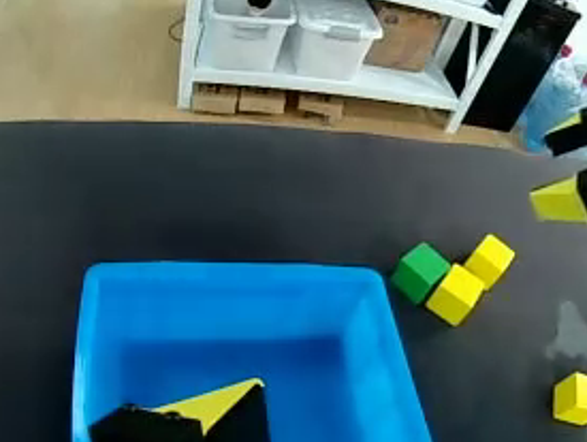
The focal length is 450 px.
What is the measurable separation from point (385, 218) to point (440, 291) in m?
0.09

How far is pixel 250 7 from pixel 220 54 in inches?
8.36

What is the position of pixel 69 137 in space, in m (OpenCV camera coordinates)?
(-0.218, -0.075, 0.384)

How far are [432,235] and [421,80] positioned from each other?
1523 millimetres

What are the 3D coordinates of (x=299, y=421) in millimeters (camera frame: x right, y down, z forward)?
(-2, 122, 260)

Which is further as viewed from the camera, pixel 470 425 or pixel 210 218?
pixel 210 218

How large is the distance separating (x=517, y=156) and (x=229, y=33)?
1176 mm

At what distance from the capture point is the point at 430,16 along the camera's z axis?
153.8cm

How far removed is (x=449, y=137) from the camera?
177.1 cm

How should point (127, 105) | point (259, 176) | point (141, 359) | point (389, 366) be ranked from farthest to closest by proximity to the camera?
point (127, 105), point (259, 176), point (141, 359), point (389, 366)

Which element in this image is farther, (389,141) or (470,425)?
(389,141)

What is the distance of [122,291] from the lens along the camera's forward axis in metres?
0.23

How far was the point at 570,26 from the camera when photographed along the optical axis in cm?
147.6

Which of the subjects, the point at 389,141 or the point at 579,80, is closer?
the point at 389,141

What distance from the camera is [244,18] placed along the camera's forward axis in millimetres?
1351

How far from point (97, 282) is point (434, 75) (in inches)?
72.15

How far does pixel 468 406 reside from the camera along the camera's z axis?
281 mm

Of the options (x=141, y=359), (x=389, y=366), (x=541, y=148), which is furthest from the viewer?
(x=541, y=148)

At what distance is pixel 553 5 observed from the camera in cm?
140.8

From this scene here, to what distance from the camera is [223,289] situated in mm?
245

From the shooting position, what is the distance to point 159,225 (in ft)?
1.12

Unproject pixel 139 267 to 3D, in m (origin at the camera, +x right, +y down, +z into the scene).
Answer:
(-0.085, 0.024, 0.234)

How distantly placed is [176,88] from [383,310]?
5.257 feet
